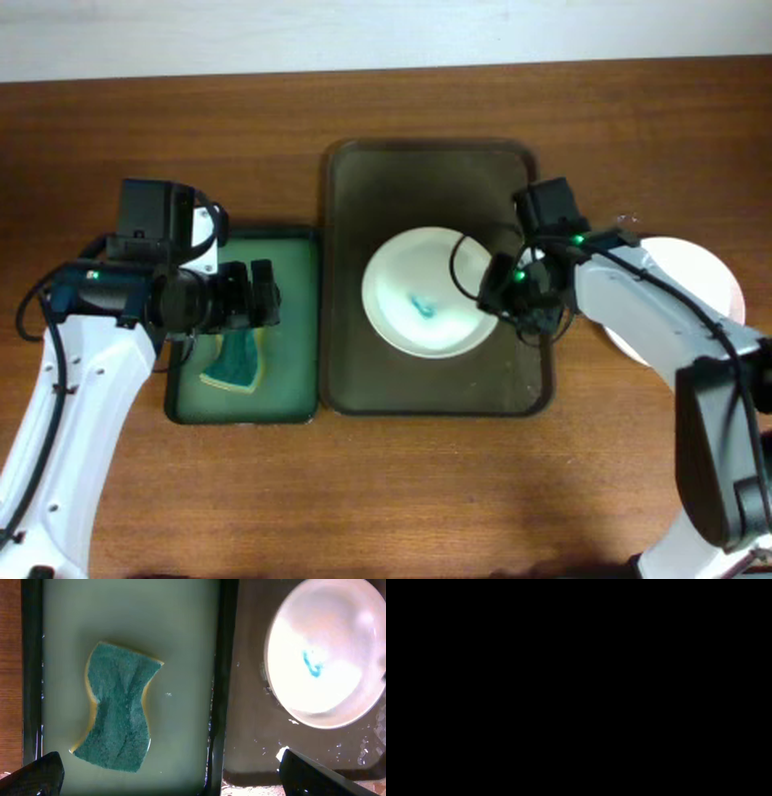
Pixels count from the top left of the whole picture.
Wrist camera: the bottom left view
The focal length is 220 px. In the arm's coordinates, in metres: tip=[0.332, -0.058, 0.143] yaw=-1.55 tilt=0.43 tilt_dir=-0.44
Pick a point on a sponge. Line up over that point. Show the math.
Sponge: at (119, 707)
Spot straight below the gripper: (145, 706)
Gap right in the picture: about -0.026 m
Gap up in the picture: about 0.002 m
Picture right, in the arm's axes = (cos(yaw), sin(yaw)) = (cos(-1.55), sin(-1.55)) = (0.021, -1.000)
Picture up, in the arm's axes = (-sin(yaw), cos(yaw)) = (1.000, 0.021)
Move = gap right * picture right + gap up * picture up = -0.026 * (0.021, -1.000) + 0.002 * (1.000, 0.021) = (0.001, 0.026) m
Target = tip + move = (0.332, -0.058) + (0.001, 0.026) = (0.333, -0.032) m
Length of the move = sqrt(0.001^2 + 0.026^2) = 0.026 m
Already lined up (within 0.02 m)? 0.026 >= 0.02, so no
